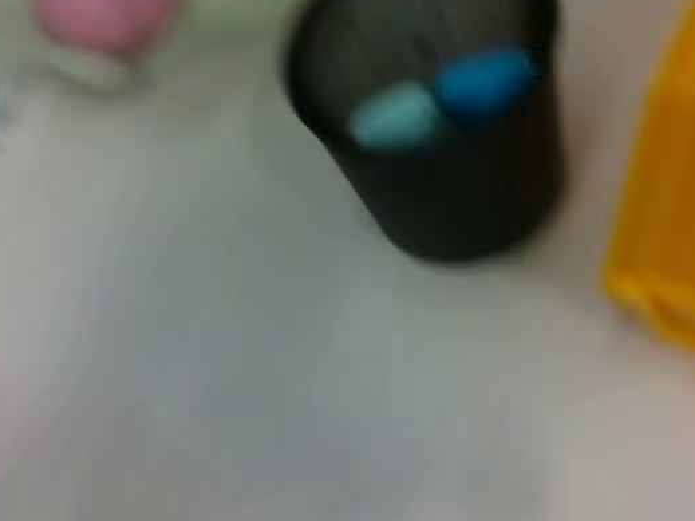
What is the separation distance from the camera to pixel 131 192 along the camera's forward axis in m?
0.378

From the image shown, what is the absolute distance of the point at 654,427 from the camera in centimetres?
27.6

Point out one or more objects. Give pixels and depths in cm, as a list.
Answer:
- pen holder (457,192): 26.4 cm

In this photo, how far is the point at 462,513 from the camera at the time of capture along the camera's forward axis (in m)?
0.285

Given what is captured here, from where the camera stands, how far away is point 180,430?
32.8 centimetres

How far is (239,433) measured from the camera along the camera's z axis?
1.051ft

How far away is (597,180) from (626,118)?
0.093 ft

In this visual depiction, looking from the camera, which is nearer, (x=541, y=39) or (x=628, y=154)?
(x=541, y=39)

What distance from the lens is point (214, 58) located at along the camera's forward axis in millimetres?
392

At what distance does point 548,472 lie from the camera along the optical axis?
28.1 centimetres

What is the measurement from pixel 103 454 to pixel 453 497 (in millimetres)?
144

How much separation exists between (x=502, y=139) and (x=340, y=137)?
0.050m

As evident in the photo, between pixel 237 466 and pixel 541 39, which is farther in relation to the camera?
pixel 237 466

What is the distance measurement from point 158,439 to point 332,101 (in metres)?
0.154

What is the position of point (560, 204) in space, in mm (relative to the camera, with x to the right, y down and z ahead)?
(82, -22, 313)

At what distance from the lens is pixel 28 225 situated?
388mm

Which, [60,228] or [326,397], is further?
[60,228]

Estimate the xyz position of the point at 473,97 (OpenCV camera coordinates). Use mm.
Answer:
(41, -54, 264)
